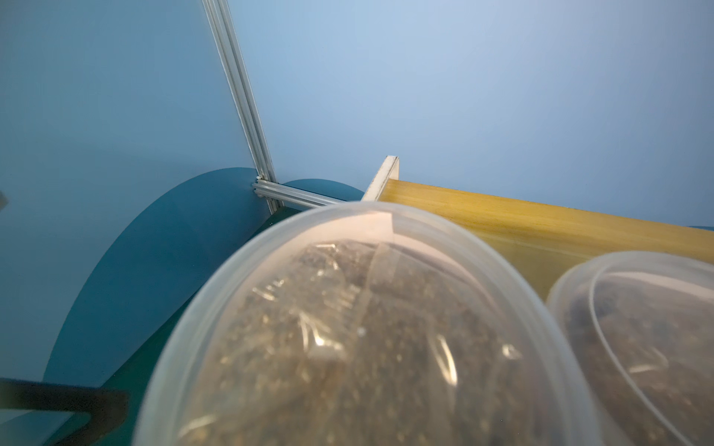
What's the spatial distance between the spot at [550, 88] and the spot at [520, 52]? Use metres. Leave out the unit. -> 0.065
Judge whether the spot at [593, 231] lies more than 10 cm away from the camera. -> Yes
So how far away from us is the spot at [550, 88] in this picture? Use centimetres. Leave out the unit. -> 36.3
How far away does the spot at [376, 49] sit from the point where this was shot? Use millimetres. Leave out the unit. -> 438
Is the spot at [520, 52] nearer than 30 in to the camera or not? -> Yes
